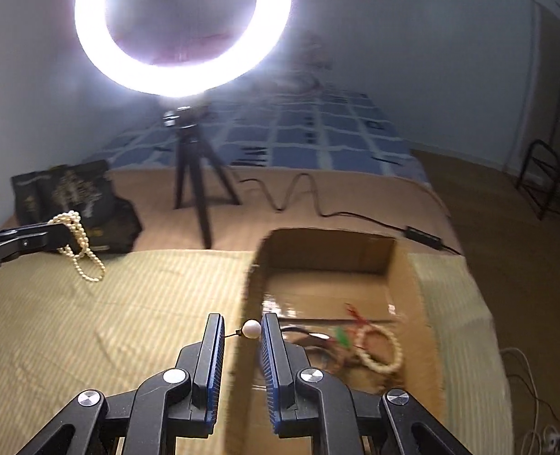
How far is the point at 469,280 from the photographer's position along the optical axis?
35.0 cm

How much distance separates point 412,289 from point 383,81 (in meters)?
1.505

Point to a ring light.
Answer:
(182, 18)

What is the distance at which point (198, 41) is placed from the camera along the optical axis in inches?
10.93

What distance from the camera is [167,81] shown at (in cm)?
30.0

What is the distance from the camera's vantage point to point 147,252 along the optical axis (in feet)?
1.261

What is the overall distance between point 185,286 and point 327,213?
262 mm

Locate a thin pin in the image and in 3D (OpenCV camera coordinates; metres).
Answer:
(252, 328), at (-0.012, 0.045, 0.120)

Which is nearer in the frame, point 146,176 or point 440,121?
point 146,176

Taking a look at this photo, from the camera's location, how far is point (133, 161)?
2.188ft

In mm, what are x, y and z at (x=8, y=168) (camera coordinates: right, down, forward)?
(-665, -171, 446)

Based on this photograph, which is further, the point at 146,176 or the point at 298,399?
the point at 146,176

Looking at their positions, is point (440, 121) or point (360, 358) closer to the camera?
point (360, 358)

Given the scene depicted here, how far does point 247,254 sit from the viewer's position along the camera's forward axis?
0.388 m

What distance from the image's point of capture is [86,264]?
0.361 m

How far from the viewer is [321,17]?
3.938ft

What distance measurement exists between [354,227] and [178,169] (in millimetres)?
297

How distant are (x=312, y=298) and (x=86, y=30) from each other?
439 millimetres

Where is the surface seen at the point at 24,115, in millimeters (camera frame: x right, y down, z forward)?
(-652, -322, 471)
